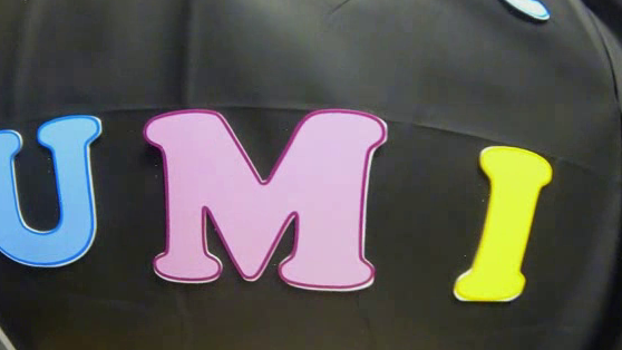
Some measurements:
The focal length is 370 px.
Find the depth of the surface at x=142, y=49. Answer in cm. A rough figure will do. Around 52 cm.
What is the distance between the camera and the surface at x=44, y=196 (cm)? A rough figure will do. Around 51 cm.
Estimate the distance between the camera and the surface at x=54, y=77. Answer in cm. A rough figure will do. Around 51 cm.
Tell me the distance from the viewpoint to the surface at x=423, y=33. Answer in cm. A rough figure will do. Around 56 cm.
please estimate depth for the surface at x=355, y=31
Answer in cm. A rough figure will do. Around 55 cm.
